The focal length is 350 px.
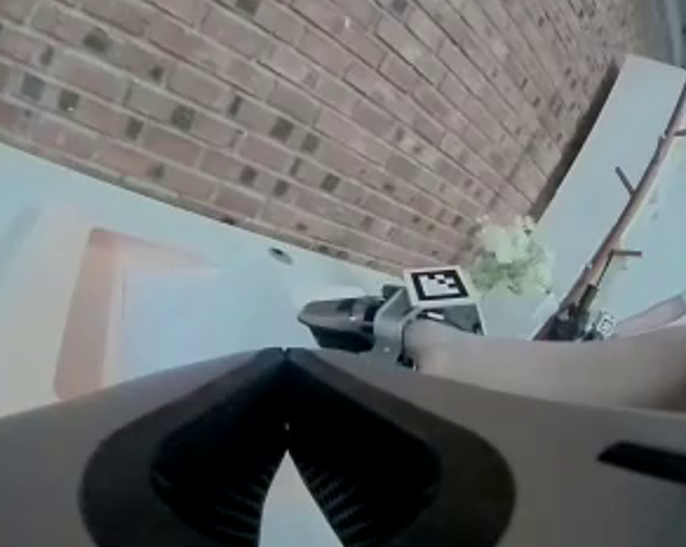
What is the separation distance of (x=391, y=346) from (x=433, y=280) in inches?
3.37

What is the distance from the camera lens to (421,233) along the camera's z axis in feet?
3.65

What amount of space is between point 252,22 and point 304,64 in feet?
0.44

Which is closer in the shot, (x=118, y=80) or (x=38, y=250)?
(x=38, y=250)

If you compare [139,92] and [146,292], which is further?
[139,92]

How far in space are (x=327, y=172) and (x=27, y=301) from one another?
2.144ft

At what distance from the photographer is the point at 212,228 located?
670mm

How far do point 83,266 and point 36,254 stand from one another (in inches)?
1.89

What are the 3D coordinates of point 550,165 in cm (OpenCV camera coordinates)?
(85.0, -39.0, 131.2)

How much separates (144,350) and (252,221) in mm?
464

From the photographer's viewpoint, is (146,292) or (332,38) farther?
(332,38)

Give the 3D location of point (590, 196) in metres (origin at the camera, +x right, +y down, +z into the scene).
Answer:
(0.950, -0.242, 1.227)

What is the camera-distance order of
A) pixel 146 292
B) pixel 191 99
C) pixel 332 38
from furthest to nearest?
pixel 332 38, pixel 191 99, pixel 146 292

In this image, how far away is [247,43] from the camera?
51.4cm

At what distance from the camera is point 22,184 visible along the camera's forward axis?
15.15 inches

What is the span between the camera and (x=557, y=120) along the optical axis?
116.3 centimetres

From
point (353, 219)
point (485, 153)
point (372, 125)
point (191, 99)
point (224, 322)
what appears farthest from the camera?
point (485, 153)

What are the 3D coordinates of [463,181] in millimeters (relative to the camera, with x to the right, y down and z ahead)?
(381, -270, 1066)

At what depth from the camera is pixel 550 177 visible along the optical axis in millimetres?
1363

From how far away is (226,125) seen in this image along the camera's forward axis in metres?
0.59

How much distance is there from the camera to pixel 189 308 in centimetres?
44.2

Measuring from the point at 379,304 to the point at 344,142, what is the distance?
1.613ft

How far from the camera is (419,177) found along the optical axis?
0.95m
